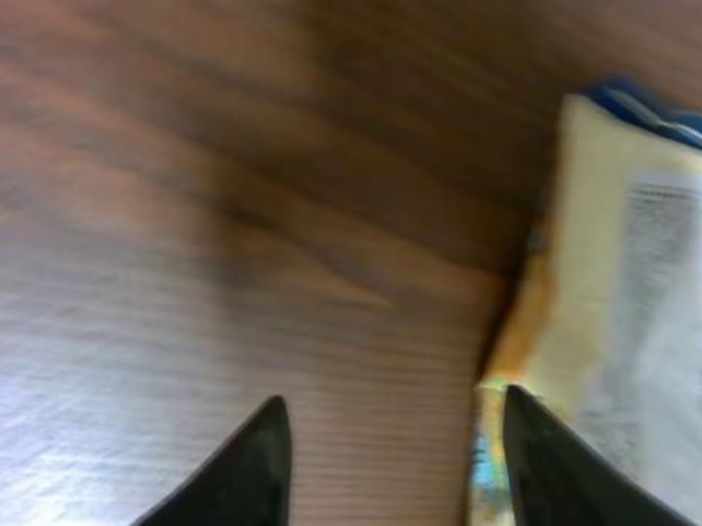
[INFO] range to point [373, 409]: 16.6 centimetres.
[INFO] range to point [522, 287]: 17.5 centimetres.
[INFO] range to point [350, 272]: 15.6 centimetres.
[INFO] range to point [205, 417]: 14.7 centimetres.
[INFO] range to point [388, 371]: 16.6 centimetres.
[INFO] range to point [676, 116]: 19.8 centimetres.
